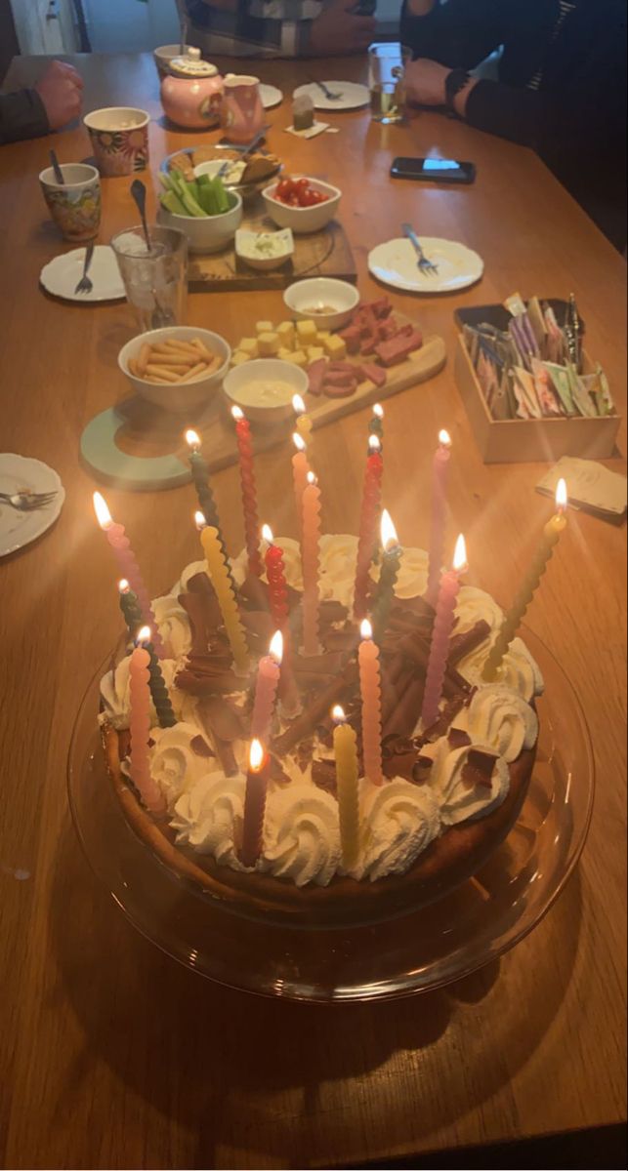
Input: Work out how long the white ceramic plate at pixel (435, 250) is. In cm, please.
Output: Looks like 14.5 cm.
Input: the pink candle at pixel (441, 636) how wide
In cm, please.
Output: 1.0 cm, roughly.
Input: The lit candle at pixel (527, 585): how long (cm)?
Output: Roughly 13.2 cm at its longest.
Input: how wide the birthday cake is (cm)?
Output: Best guess: 25.0 cm.
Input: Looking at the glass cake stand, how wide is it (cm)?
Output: Approximately 29.4 cm.
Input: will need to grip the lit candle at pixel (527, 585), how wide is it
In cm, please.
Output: 0.9 cm wide.
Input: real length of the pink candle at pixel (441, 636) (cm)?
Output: Probably 12.1 cm.
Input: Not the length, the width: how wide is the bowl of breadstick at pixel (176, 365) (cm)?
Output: Best guess: 11.1 cm.
